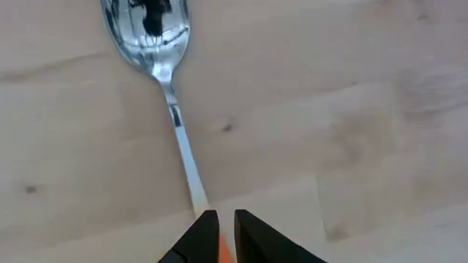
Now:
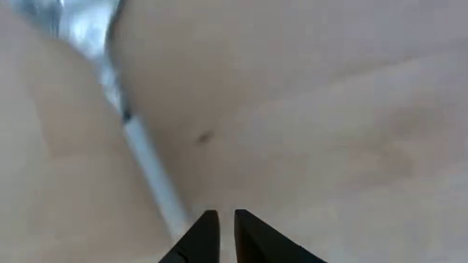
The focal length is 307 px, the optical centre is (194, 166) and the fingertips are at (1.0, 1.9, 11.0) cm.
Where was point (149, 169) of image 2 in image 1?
[187, 157]
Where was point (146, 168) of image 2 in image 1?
[185, 155]
